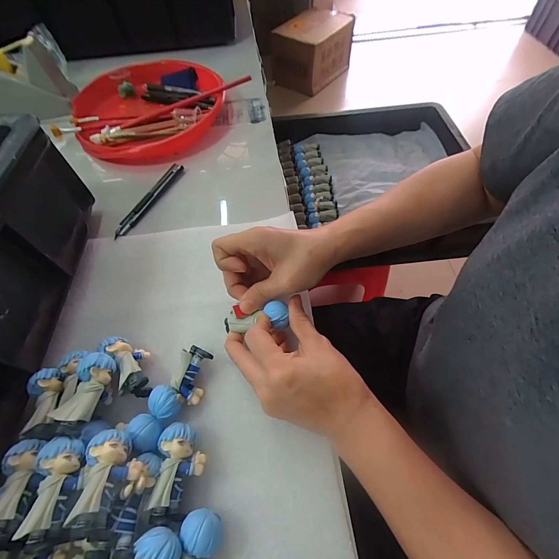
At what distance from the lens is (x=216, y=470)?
241 millimetres

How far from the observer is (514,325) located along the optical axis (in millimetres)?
195

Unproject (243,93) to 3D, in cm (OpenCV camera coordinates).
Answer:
(-6.3, -32.7, 53.6)

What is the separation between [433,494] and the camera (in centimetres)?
20.1

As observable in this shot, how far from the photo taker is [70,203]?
14.17 inches

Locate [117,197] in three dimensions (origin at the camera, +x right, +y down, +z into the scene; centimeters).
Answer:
(-22.6, -11.5, 42.6)

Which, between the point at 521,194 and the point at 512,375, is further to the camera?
the point at 521,194

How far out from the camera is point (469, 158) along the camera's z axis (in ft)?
1.017

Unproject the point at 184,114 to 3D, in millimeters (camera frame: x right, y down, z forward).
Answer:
(-146, -253, 470)

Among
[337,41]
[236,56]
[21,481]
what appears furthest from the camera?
[337,41]

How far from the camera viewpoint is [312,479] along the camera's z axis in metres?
0.236

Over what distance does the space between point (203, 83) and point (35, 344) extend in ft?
1.591

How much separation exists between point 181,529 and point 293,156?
72.5cm

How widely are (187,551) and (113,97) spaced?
636 mm

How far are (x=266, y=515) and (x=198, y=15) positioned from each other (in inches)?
31.91

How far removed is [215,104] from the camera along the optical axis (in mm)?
494

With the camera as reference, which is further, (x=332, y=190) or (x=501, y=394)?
(x=332, y=190)

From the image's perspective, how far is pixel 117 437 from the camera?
21.7cm

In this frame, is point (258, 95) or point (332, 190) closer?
point (258, 95)

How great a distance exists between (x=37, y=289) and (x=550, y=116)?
1.543 feet

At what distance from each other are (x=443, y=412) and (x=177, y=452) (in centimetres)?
22.8

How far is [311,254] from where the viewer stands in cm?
26.0

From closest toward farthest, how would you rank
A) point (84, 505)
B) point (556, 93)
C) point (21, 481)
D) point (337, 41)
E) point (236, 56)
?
point (84, 505) → point (21, 481) → point (556, 93) → point (236, 56) → point (337, 41)
